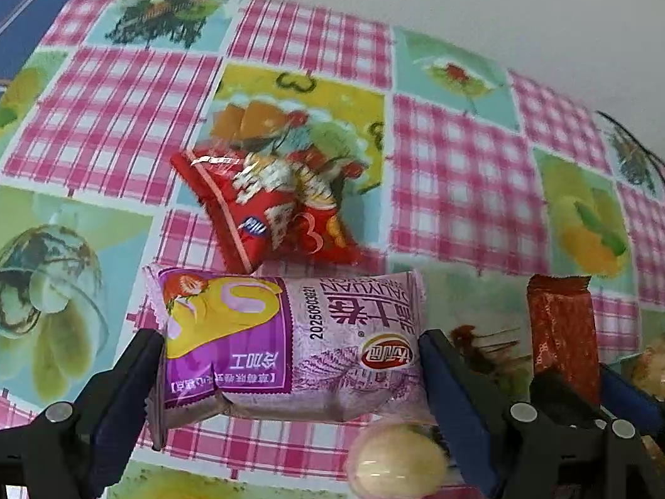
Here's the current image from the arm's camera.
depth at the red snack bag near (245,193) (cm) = 16
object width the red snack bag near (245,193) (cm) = 4
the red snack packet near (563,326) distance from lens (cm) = 15
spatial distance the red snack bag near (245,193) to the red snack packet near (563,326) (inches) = 6
